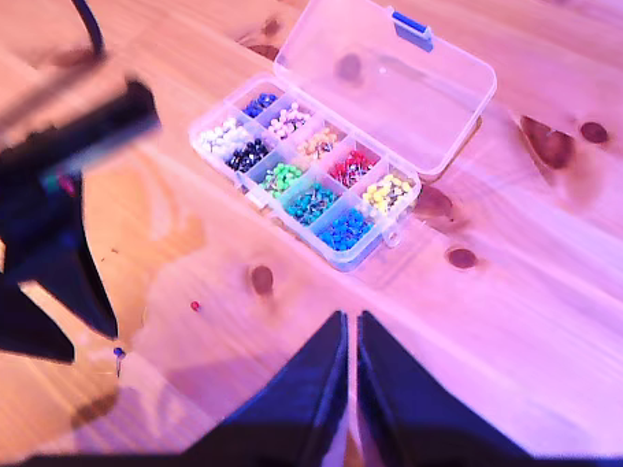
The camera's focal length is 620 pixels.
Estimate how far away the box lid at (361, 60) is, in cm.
38.0
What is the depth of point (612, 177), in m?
0.329
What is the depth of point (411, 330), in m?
0.294
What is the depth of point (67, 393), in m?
0.293
